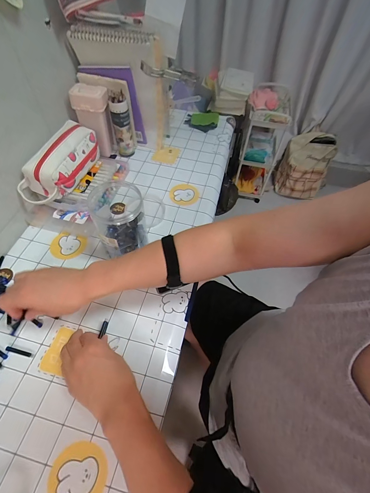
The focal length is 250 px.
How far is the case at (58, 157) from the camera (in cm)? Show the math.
Edge pixels: (93, 131), (25, 201)
Real span ≈ 22.3 cm
Apparent span = √((93 − 25)² + (201 − 131)²) = 98 px
Distance from the camera = focal length × real span / apparent span = 250 × 22.3 / 98 = 56.9 cm
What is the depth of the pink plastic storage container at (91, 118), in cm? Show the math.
Edge pixels: (92, 85), (101, 156)
Real span ≈ 19.5 cm
Apparent span = √((101 − 92)² + (156 − 85)²) = 72 px
Distance from the camera = focal length × real span / apparent span = 250 × 19.5 / 72 = 67.7 cm
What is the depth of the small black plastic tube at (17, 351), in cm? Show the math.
Edge pixels: (5, 348), (31, 354)
Real span ≈ 4.7 cm
Apparent span = √((31 − 5)² + (354 − 348)²) = 27 px
Distance from the camera = focal length × real span / apparent span = 250 × 4.7 / 27 = 43.5 cm
